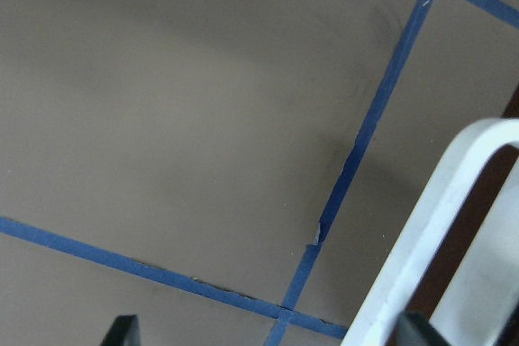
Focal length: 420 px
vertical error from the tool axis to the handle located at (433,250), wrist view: 3.4 cm up
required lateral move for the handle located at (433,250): right
